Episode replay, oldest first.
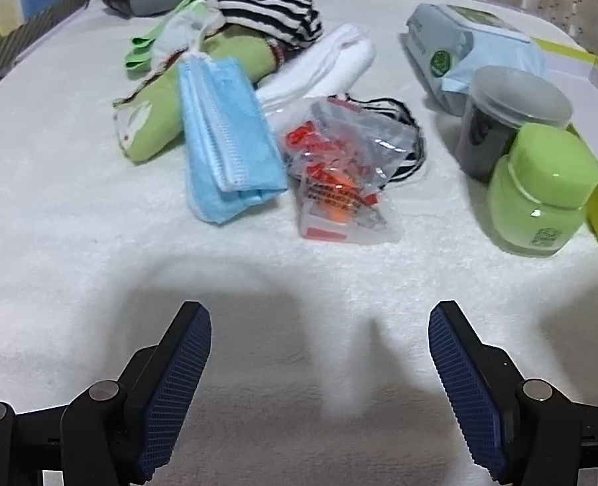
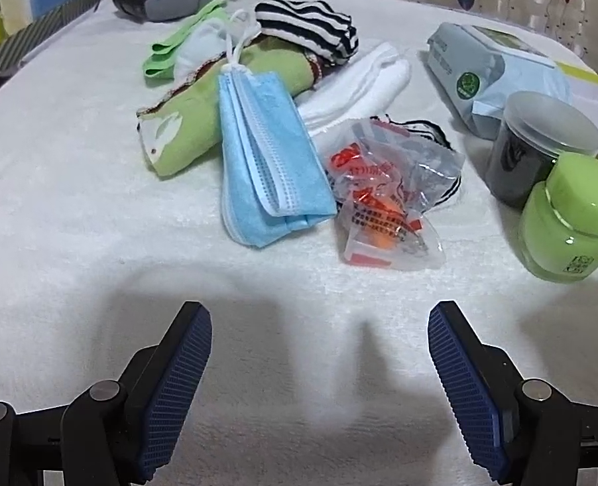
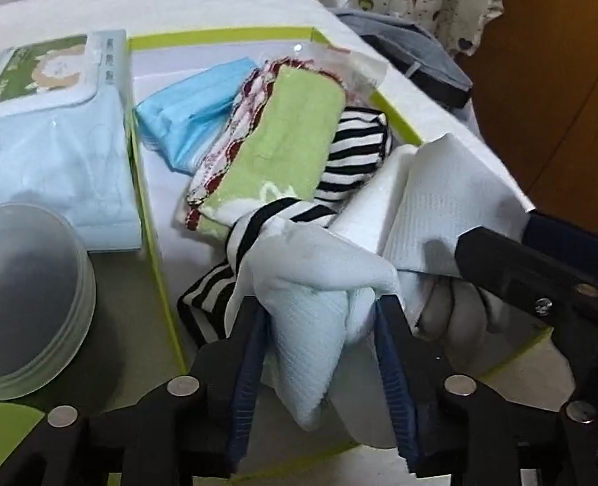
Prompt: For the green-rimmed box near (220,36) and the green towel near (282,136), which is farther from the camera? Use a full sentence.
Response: Of the two, the green-rimmed box near (220,36) and the green towel near (282,136), the farther is the green-rimmed box.

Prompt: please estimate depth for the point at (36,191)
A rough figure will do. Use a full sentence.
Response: In this image, the depth of the point at (36,191) is roughly 14 cm.

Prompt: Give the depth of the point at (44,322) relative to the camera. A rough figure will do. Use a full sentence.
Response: In camera coordinates, the point at (44,322) has a depth of 11 cm.

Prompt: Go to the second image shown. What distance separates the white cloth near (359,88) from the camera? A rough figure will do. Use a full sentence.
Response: The camera is separated from the white cloth near (359,88) by 22 cm.

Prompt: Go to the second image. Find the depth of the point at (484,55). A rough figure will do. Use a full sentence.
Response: The range from the camera to the point at (484,55) is 27 cm.

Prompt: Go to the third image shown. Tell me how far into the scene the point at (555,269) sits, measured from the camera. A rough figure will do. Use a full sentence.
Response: Along the camera's viewing axis, the point at (555,269) is 10 cm out.

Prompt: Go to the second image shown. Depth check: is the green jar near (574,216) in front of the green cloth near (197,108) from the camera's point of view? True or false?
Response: true

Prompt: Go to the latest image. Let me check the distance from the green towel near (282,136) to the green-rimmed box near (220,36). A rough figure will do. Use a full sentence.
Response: The segment joining the green towel near (282,136) and the green-rimmed box near (220,36) has a length of 14 cm.

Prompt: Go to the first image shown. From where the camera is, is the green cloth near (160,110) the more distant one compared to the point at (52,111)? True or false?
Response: false

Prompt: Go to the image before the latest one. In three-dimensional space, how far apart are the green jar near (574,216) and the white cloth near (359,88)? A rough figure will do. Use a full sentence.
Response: A straight line from the green jar near (574,216) to the white cloth near (359,88) would be 14 cm long.

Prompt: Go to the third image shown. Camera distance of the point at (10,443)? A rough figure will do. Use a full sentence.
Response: Measured from the camera, the point at (10,443) is 8 cm away.

